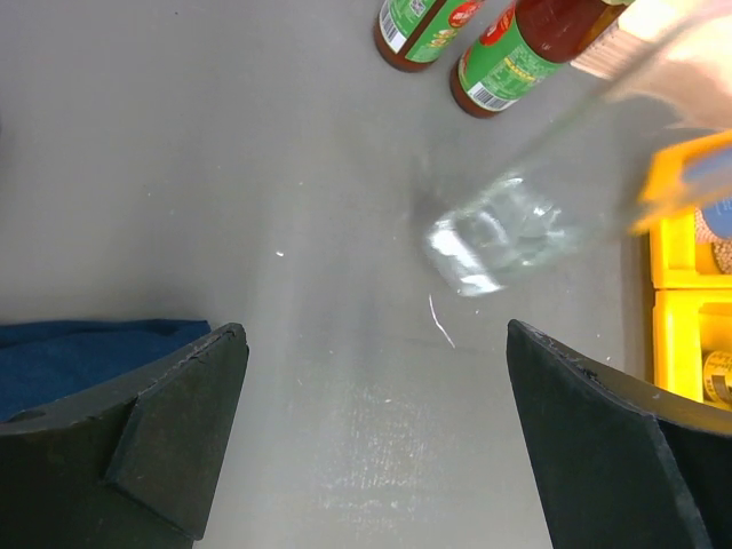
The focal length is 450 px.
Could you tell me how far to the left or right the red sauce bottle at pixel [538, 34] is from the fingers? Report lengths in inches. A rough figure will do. I'd say 4 in to the right.
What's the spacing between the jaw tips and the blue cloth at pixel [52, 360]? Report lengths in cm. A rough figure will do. roughly 17 cm
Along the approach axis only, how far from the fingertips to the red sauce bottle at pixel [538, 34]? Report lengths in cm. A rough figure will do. 19 cm more.
